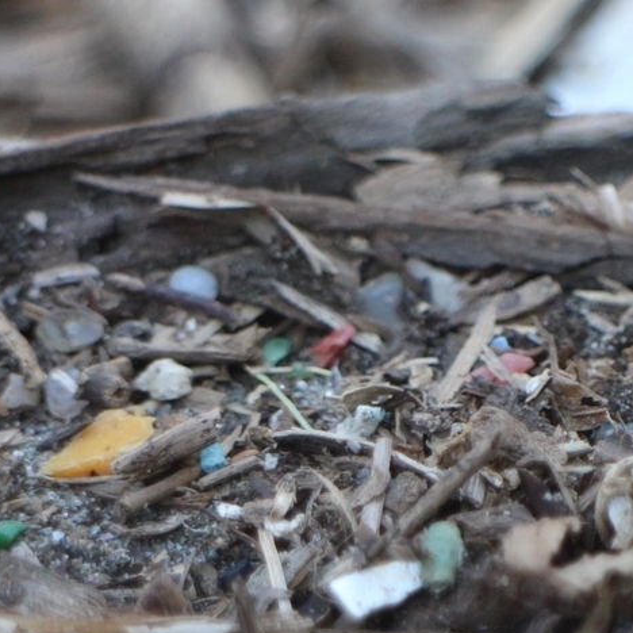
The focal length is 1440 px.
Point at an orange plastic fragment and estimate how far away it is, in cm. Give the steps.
Position in the image: (100, 445)
Opposite edges: (42, 474), (150, 417)
Span in the image = sqrt((150 - 42)**2 + (474 - 417)**2) = 122 px
Actual span ~ 1.0 cm
Depth = focal length * actual span / span in the image = 1440 * 1.0 / 122 = 11.8 cm
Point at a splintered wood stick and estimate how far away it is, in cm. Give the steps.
Position in the image: (440, 493)
Opposite edges: (368, 559), (498, 436)
Span in the image = sqrt((498 - 368)**2 + (559 - 436)**2) = 179 px
Actual span ~ 1.3 cm
Depth = focal length * actual span / span in the image = 1440 * 1.3 / 179 = 10.5 cm
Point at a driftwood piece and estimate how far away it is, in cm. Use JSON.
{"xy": [436, 229], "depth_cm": 14.0}
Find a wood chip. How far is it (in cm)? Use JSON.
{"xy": [171, 445], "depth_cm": 11.5}
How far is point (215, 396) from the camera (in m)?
0.127
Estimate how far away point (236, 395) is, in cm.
12.8
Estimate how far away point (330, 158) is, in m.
0.147
